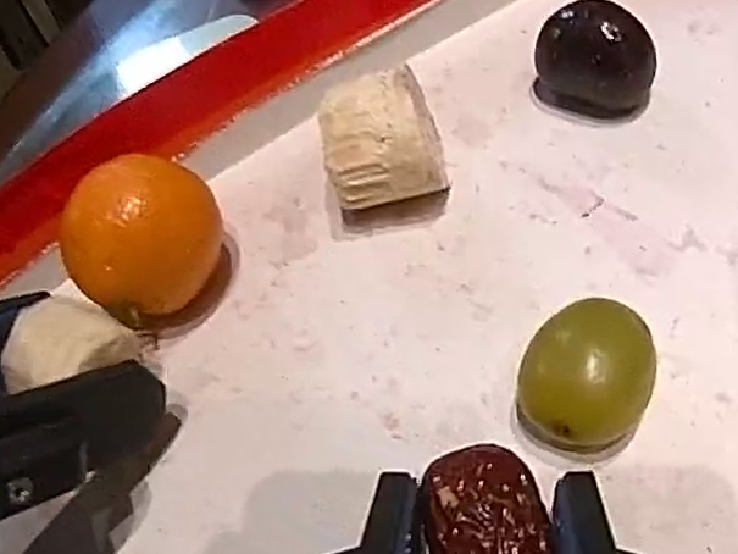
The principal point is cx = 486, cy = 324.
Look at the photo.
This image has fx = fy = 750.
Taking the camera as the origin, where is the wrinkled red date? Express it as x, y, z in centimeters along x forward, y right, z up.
(11.0, 0.1, -3.3)
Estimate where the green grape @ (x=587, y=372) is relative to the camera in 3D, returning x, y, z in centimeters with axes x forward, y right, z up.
(12.2, 1.7, -1.0)
